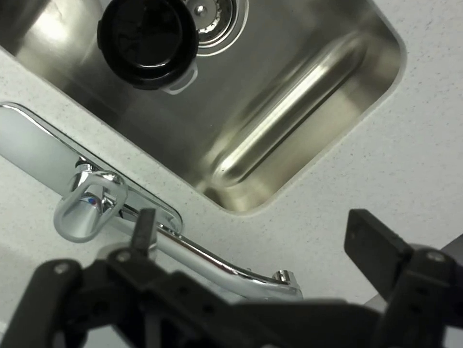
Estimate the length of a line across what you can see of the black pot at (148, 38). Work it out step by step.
Real size ≈ 11.6 cm
Edges: (98, 45), (197, 45)
Size in the image = 197 − 98 = 99 px
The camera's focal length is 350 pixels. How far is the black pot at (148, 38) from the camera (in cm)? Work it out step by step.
Depth = focal length × real size ÷ size in the image = 350 × 11.6 ÷ 99 = 41.0 cm
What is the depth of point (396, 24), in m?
0.355
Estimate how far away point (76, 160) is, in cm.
38.2
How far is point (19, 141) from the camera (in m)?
0.368
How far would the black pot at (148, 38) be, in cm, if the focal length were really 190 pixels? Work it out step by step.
Depth = focal length × real size ÷ size in the image = 190 × 11.6 ÷ 99 = 22.3 cm
